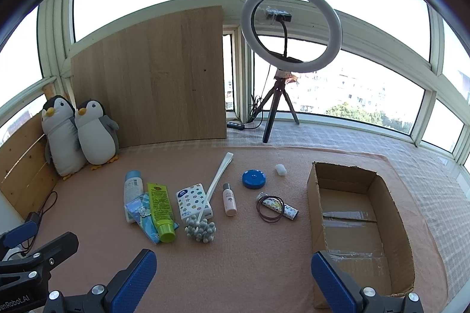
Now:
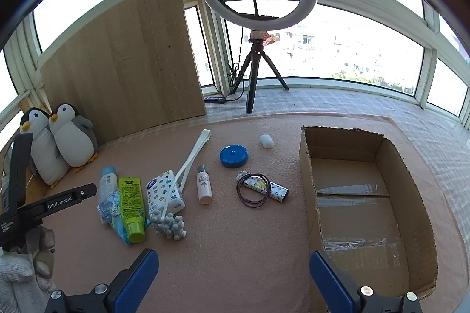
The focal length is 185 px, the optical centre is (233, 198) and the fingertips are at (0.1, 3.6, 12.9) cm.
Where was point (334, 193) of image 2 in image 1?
[333, 216]
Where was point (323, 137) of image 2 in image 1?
[327, 171]
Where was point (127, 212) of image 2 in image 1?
[159, 215]
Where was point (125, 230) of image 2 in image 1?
[155, 230]
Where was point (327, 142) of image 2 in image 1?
[330, 175]
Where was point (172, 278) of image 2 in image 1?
[199, 275]
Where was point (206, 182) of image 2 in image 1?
[232, 198]
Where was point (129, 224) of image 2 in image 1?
[161, 225]
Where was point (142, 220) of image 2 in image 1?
[172, 223]
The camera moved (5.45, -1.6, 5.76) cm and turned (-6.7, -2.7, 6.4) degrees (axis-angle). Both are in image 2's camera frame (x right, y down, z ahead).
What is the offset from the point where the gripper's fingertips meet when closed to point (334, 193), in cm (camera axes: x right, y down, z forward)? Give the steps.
Same point in image 1: (333, 216)
Lens distortion: too large to triangulate
Estimated depth ≈ 25.0 cm
Right of the camera ≈ 15.4 cm
Down from the camera ≈ -0.7 cm
Offset = (right, down, depth) − fingertips = (15.4, -0.7, 25.0) − (0.1, 3.6, 12.9) = (15.3, -4.3, 12.1) cm
Would the fingertips close on that exact spot? no
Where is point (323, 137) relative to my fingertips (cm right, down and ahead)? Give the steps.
Same point in image 1: (327, 171)
Lens distortion: too large to triangulate
Estimated depth ≈ 26.3 cm
Right of the camera ≈ 14.7 cm
Down from the camera ≈ -9.9 cm
Offset = (right, down, depth) − fingertips = (14.7, -9.9, 26.3) − (0.1, 3.6, 12.9) = (14.6, -13.5, 13.4) cm
Would the fingertips close on that exact spot? no
